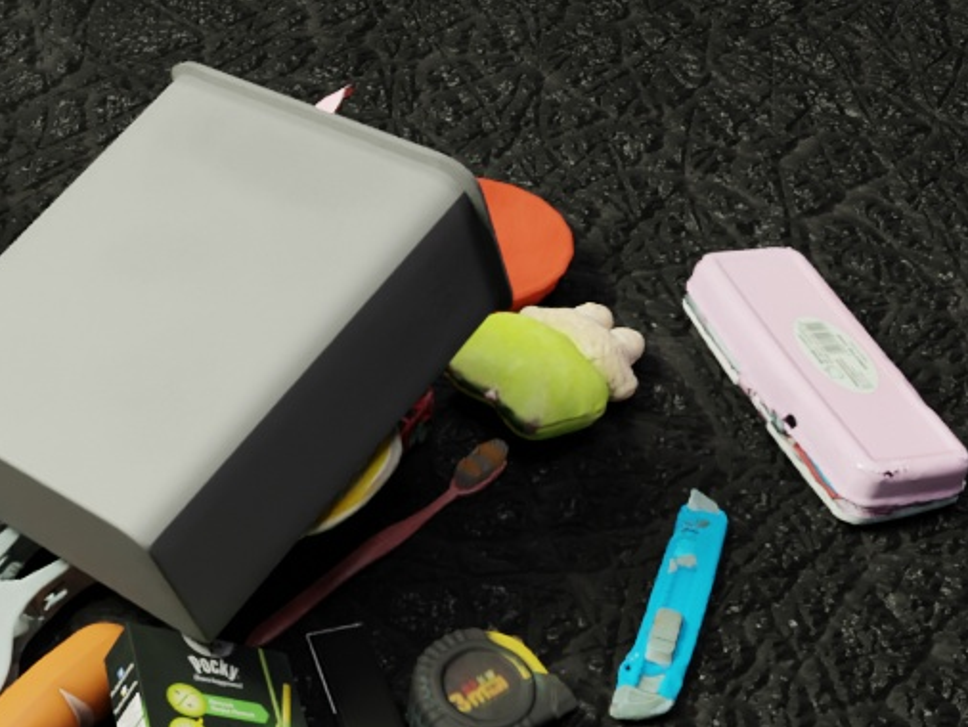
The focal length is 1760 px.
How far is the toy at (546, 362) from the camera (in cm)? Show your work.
Endpoints: (448, 372), (636, 372)
Actual size ≈ 10.1 cm
Size in the image = 636 - 448 = 188 px
Distance = focal length * actual size / size in the image = 1760 * 10.1 / 188 = 94.6 cm
